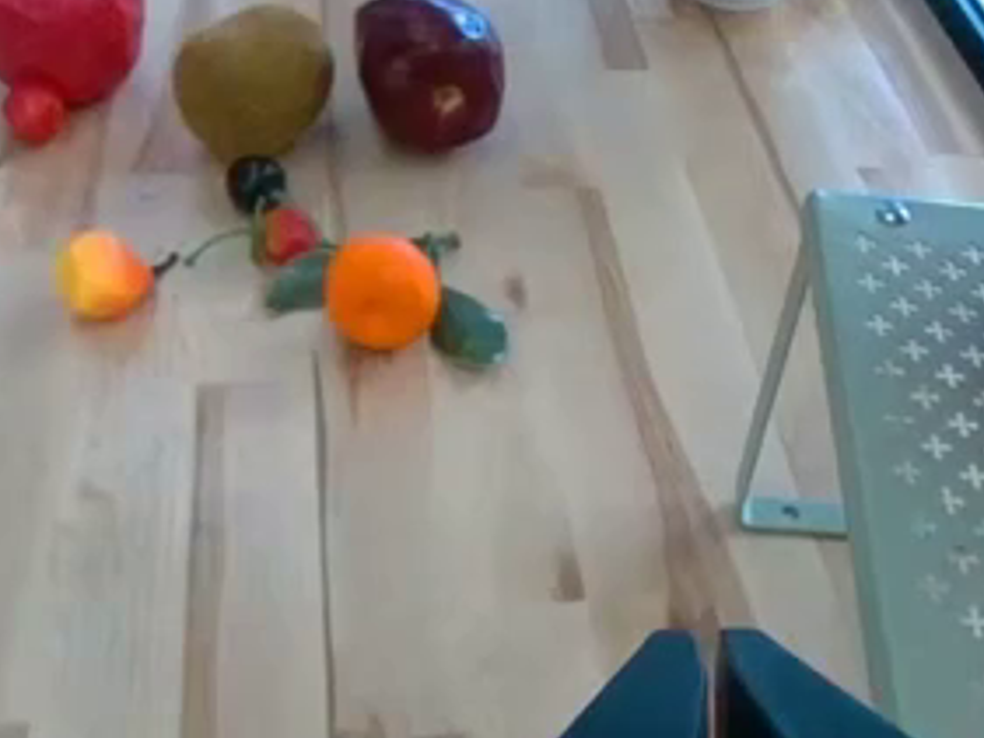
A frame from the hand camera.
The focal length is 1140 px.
### Does the left side of the frame lie nearer to the kiwi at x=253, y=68 than the right side does?
Yes

### After a pan to centre the kiwi that stops halfway, on which side of centre does the kiwi remain, left or right?
Left

